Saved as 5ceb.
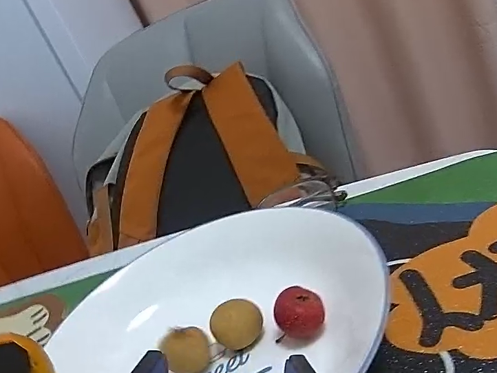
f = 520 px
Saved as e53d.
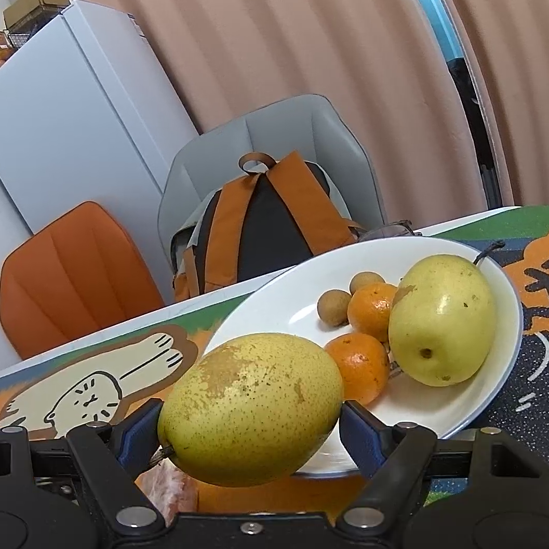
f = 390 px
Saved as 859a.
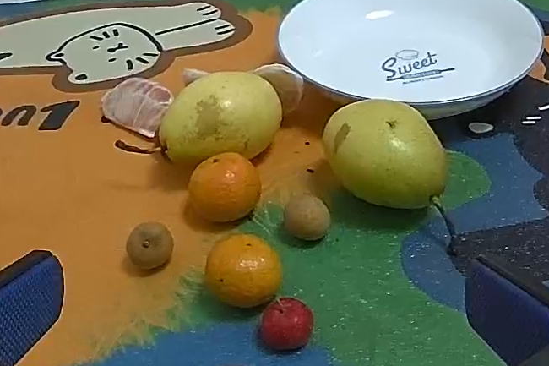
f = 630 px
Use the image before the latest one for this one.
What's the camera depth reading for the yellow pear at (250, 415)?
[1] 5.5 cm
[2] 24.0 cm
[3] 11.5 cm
3
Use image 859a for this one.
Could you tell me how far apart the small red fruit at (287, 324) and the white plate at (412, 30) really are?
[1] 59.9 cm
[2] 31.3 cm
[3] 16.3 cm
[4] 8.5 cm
2
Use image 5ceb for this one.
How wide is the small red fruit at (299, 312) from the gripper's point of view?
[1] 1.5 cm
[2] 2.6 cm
2
